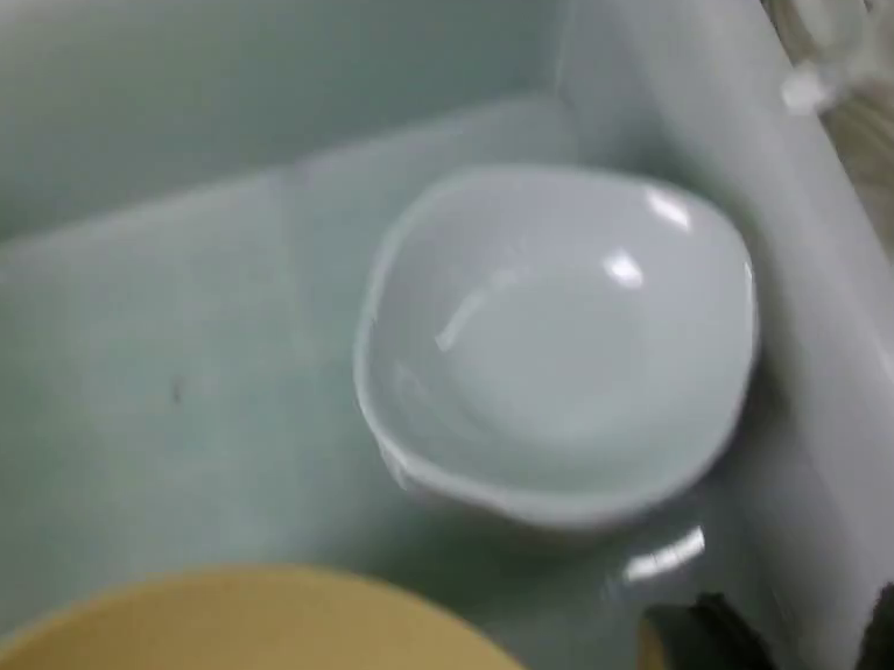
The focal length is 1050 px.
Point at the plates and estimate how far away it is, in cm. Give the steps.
Position in the image: (557, 346)
Endpoints: (365, 302), (748, 387)
Size in the image = sqrt((748 - 365)^2 + (387 - 302)^2) = 392 px
Physical size: about 12.3 cm
Depth = focal length * physical size / size in the image = 1050 * 12.3 / 392 = 32.9 cm
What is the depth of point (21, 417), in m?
0.474
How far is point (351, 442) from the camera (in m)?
0.459
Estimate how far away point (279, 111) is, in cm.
47.3
